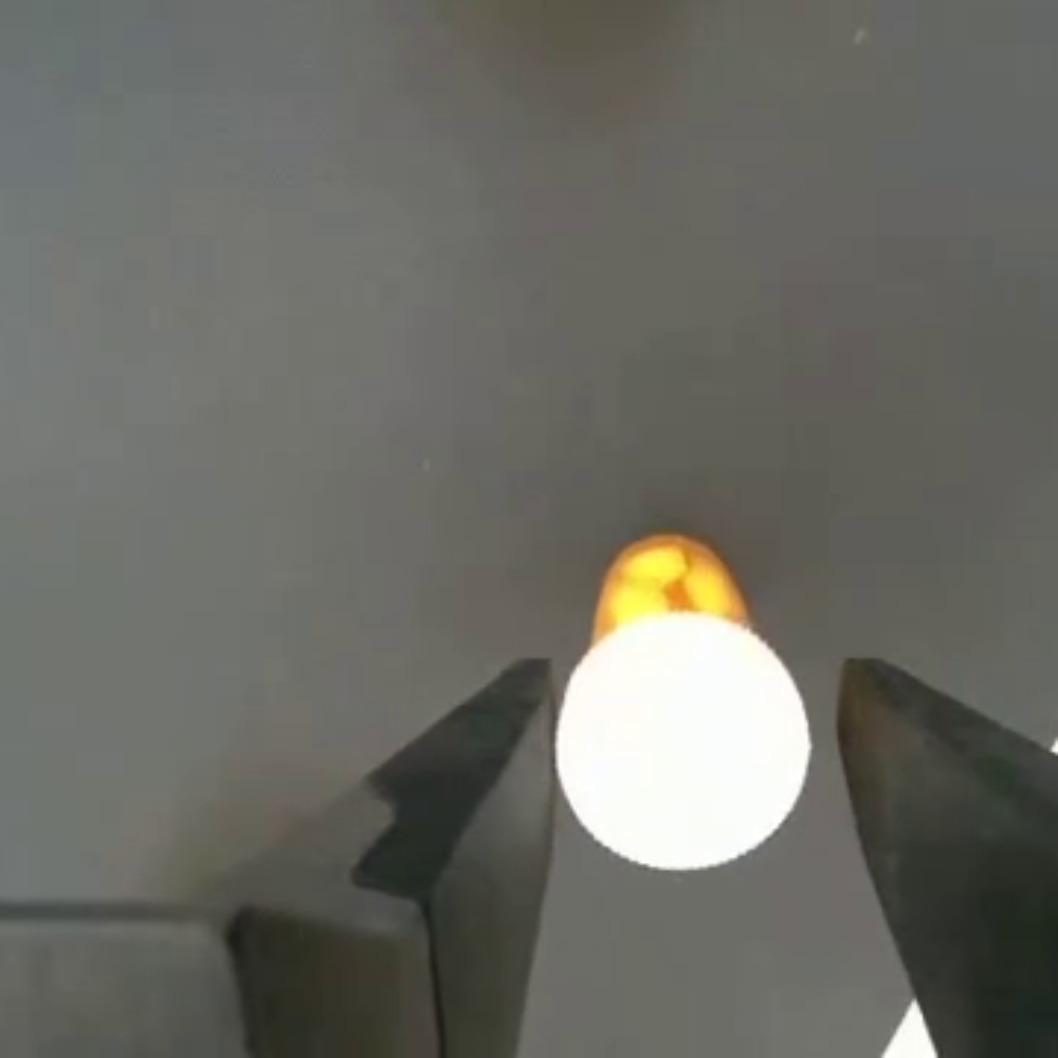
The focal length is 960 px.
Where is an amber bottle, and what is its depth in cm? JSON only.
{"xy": [677, 721], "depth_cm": 9.4}
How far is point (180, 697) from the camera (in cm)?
16.1
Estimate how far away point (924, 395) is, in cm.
14.7
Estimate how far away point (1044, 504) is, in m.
0.149
